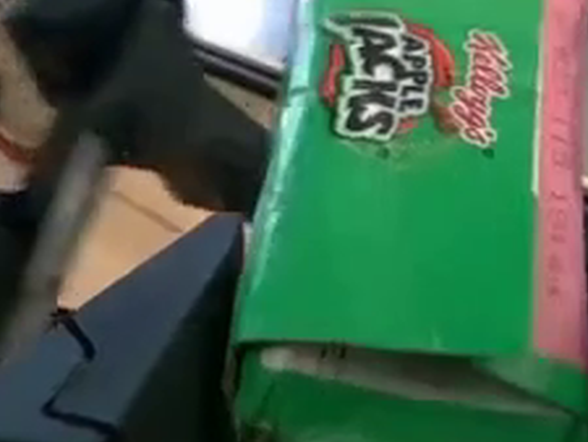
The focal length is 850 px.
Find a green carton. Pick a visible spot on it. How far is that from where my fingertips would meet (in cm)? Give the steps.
Where the fingertips would meet: pixel (407, 256), depth: about 10.9 cm
Green carton: pixel (414, 317), depth: about 7.5 cm
Forward = object depth - fingertip depth = 7.5 - 10.9 = -3.4 cm
Right of the fingertips: about -0.3 cm
Down from the fingertips: about 0.0 cm
Total distance = sqrt(forward^2 + right^2 + down^2) = sqrt((-3.4)^2 + (-0.3)^2 + 0.0^2) = 3.4 cm
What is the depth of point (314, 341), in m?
0.07
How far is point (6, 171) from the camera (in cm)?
71.7
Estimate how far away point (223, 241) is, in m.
0.10
